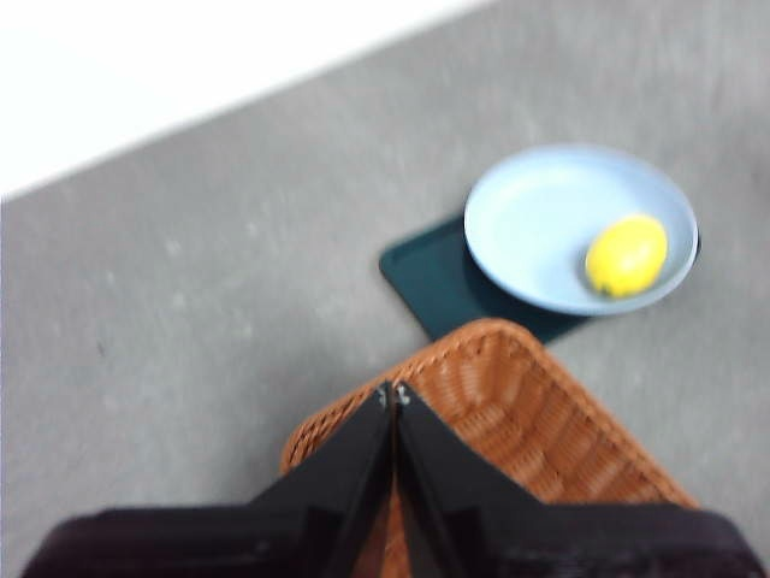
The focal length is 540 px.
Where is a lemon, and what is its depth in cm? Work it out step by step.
Pixel: (627, 255)
Opposite edges: (589, 276), (665, 238)
Apparent span = √((665 - 589)² + (276 - 238)²) = 85 px
Actual span ≈ 6.8 cm
Distance = focal length × actual span / apparent span = 540 × 6.8 / 85 = 43.2 cm
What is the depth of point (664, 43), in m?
0.72
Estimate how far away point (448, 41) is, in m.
0.77
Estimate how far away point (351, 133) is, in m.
0.67
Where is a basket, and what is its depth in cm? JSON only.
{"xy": [487, 378], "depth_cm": 41.9}
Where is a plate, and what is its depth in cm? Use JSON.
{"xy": [535, 211], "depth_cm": 55.4}
